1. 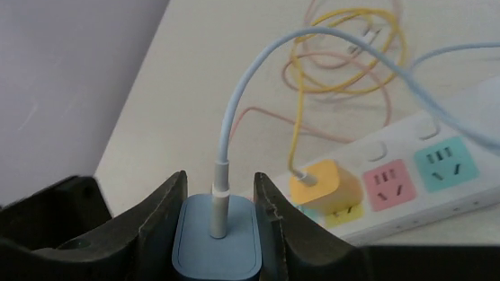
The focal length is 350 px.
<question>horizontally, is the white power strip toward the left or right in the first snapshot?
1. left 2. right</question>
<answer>2</answer>
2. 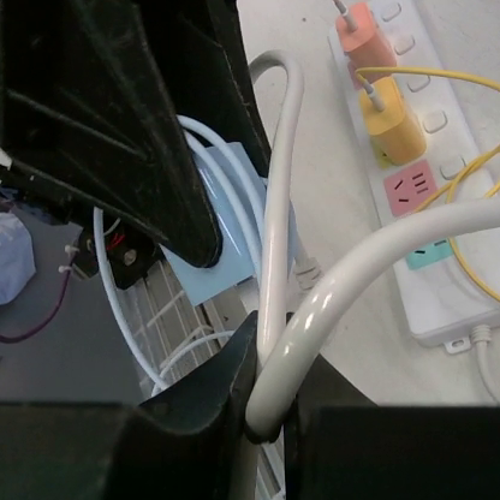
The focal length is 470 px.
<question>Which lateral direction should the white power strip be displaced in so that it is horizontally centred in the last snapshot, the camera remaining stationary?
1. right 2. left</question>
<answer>2</answer>
